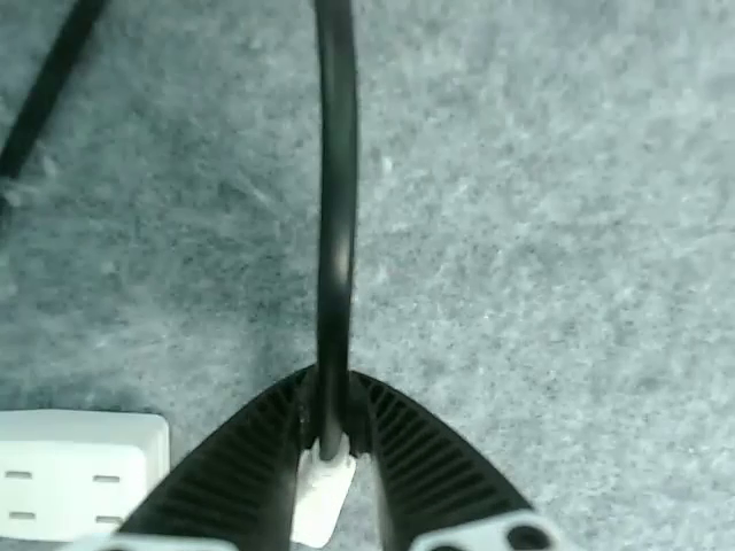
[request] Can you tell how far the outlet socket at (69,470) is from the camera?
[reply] Its depth is about 130 millimetres.
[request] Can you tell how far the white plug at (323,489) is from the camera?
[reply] Its depth is about 122 millimetres.
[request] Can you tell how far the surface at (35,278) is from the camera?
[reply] Its depth is about 135 millimetres.
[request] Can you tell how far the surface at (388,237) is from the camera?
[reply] Its depth is about 135 millimetres.
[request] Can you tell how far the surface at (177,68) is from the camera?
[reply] Its depth is about 123 millimetres.
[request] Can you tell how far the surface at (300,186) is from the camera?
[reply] Its depth is about 131 millimetres.
